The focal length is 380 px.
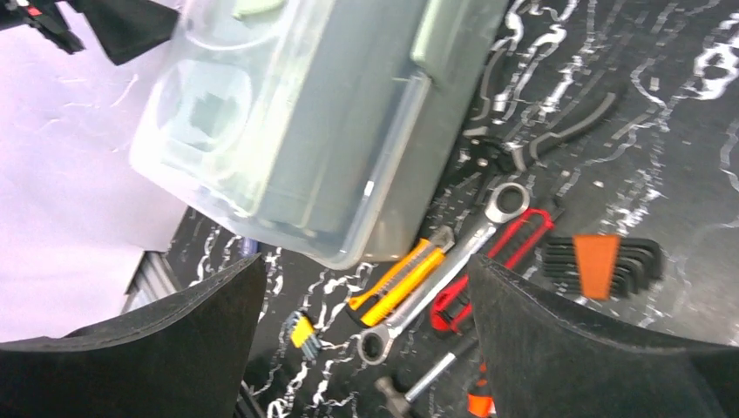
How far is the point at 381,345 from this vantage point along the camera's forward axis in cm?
38.8

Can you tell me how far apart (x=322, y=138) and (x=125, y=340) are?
211 mm

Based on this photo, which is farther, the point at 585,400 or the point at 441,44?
the point at 441,44

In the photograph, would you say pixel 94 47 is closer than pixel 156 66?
Yes

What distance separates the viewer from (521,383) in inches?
3.75

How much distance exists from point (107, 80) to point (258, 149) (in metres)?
0.444

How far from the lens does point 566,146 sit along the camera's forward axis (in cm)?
32.9

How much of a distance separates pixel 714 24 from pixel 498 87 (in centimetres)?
16.2

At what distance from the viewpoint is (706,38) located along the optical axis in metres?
0.286

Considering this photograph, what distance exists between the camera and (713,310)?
0.255 metres

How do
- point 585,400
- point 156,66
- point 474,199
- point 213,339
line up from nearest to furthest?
point 585,400 → point 213,339 → point 474,199 → point 156,66

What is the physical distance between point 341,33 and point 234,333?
0.202 meters

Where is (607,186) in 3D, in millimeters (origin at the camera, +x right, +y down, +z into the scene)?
(193, -21, 304)

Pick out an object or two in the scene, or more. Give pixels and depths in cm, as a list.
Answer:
- box (349, 187): 29.1 cm
- wrench (445, 270): 35.7 cm
- yellow utility knife (402, 279): 38.0 cm

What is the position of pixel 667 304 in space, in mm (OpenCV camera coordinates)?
(213, 66, 268)

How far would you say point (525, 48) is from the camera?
1.203ft

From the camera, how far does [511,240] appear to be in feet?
1.091

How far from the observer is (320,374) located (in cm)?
43.0
